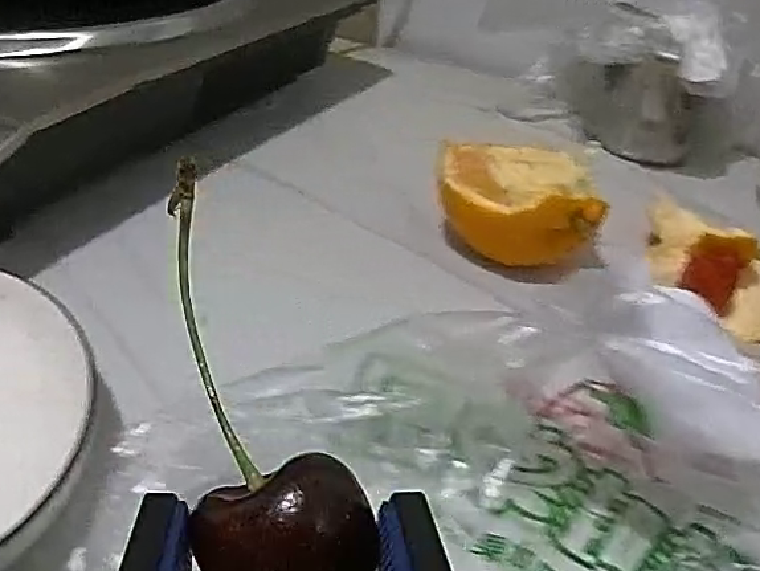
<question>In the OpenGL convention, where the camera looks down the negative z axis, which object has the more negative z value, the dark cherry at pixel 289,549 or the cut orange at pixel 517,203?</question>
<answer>the cut orange</answer>
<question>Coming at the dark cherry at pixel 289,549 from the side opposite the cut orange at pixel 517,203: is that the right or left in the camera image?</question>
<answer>left</answer>
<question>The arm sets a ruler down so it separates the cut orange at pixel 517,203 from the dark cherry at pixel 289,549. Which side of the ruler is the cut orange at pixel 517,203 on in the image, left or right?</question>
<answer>right</answer>
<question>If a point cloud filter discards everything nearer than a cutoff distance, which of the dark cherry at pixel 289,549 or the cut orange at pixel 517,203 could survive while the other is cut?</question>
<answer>the cut orange</answer>
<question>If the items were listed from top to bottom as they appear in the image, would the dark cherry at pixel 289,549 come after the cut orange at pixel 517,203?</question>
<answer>yes</answer>
